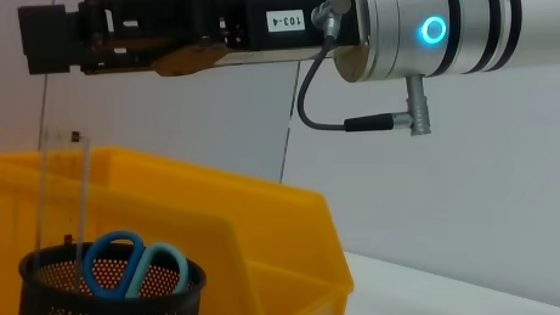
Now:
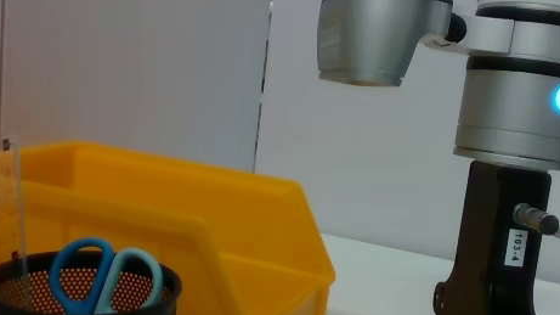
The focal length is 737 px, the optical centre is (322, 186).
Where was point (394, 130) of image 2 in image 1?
[418, 152]
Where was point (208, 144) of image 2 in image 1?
[237, 157]
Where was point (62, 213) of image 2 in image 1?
[97, 209]
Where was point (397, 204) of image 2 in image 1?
[419, 225]
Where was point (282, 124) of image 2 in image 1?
[309, 142]
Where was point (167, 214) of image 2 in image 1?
[195, 214]
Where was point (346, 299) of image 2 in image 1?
[364, 313]
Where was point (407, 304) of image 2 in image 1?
out of view
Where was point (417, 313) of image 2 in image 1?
out of view
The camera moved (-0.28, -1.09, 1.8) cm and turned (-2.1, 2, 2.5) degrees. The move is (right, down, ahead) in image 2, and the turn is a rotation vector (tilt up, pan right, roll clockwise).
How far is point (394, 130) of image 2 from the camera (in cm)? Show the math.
In image 1: (418, 152)
Lens distortion: small
With the camera's turn undone = (418, 152) rotated by (2.1, -2, -2.5) degrees = (390, 121)
Shift in y = 121 - 130 = -9 px, too small to triangulate
Depth ~ 82.0 cm
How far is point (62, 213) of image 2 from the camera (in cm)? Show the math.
In image 1: (97, 209)
Lens distortion: small
With the camera's turn undone = (97, 209) rotated by (2.1, -2, -2.5) degrees = (69, 193)
Shift in y = 193 - 213 = -20 px
Pixels from centre = 193 - 186 = 7 px
Depth = (focal length * move down - pixels from centre * move ahead) / shift = (737 * (-1.09) - 7 * 1.8) / (-20) = (-803.33 - 12.6) / (-20) = -815.93 / (-20) = 40.8 cm
